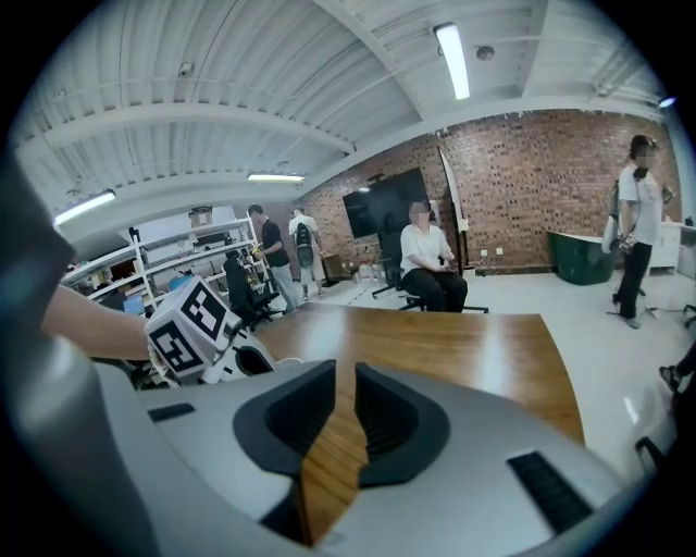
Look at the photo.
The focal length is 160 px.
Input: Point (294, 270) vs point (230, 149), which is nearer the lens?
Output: Point (230, 149).
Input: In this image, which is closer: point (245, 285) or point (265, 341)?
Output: Point (265, 341).
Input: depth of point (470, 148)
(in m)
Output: 1.75 m.
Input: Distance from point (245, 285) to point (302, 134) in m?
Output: 2.26 m.
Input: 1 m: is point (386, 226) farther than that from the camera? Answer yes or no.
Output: Yes.
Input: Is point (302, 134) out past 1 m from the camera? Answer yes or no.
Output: Yes.
